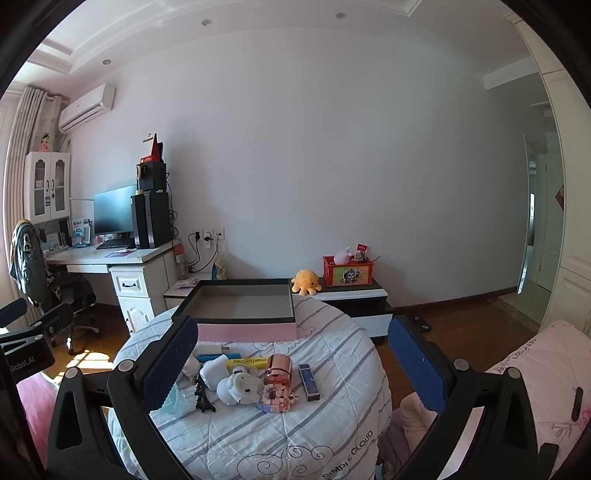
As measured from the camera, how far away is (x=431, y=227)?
1677 mm

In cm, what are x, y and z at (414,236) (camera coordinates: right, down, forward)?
(102.5, -13.8, 168.9)

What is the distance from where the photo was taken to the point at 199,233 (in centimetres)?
162.4

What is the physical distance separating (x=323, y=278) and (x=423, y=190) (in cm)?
111.8

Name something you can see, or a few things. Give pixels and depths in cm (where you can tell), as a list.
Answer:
- yellow marker (248, 363)
- rose-gold cylinder (280, 369): 33.6 cm
- dark blue tube (308, 382): 32.6 cm
- white round toy (238, 388): 27.3 cm

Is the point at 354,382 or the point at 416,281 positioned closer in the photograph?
the point at 354,382

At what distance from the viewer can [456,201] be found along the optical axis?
163.0 cm

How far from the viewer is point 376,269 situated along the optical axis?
174.0 cm

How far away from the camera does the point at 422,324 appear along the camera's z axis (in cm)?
161.1

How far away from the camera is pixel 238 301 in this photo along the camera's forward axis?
0.65 m

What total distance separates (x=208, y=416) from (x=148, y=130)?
6.624 ft

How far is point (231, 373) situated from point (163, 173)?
5.061 ft

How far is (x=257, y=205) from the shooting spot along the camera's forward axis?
1600 millimetres

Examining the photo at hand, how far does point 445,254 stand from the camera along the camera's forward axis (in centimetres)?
173.6

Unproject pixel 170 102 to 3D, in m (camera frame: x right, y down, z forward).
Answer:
(-0.998, -1.243, 1.376)

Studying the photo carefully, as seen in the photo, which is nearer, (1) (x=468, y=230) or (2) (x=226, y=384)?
(2) (x=226, y=384)

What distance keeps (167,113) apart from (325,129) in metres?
1.28

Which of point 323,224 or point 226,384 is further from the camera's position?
point 323,224
